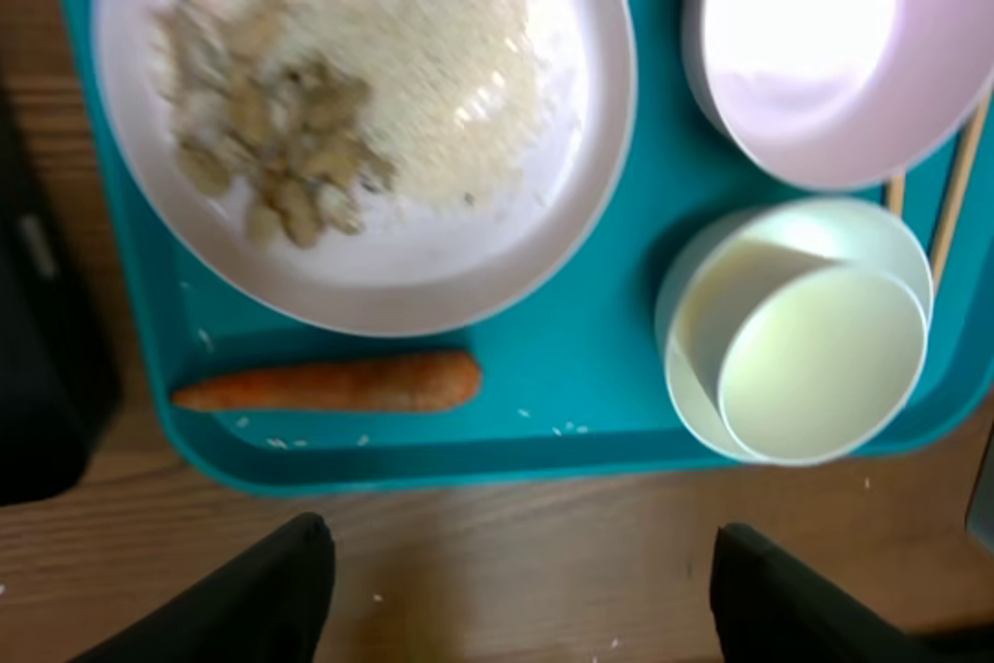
axial distance tip to the white bowl at (840, 231):
15.7 cm
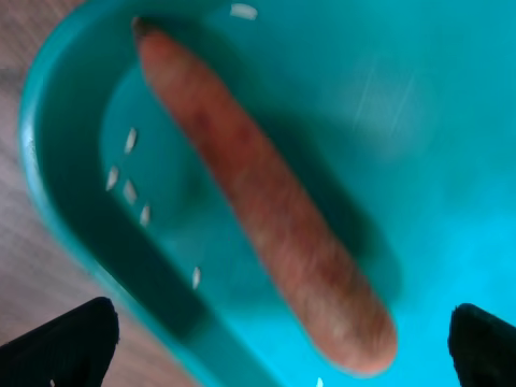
axial distance tip to the teal tray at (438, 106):
4.0 cm
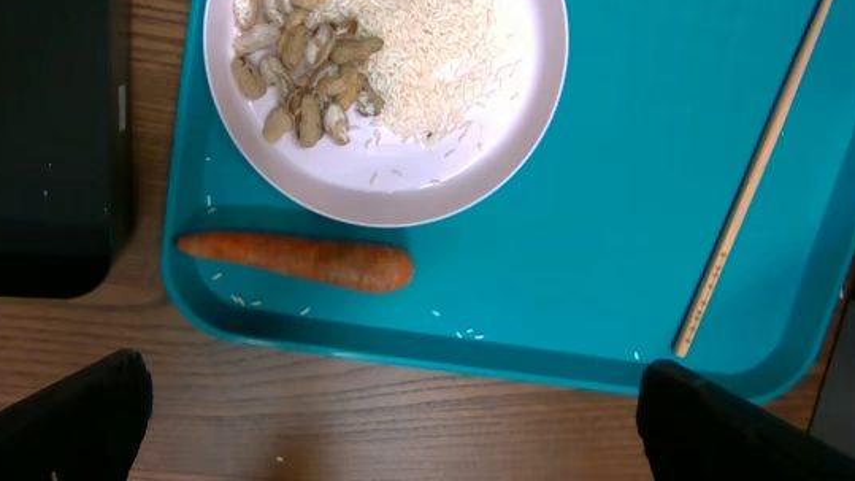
axial distance tip to the white plate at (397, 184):
19.5 cm
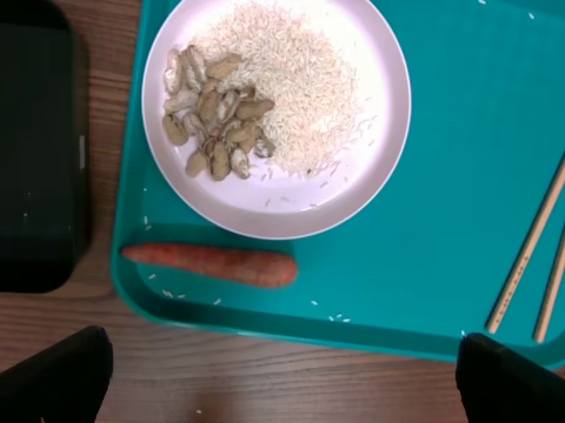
axial distance tip to the white plate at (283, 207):
19.5 cm
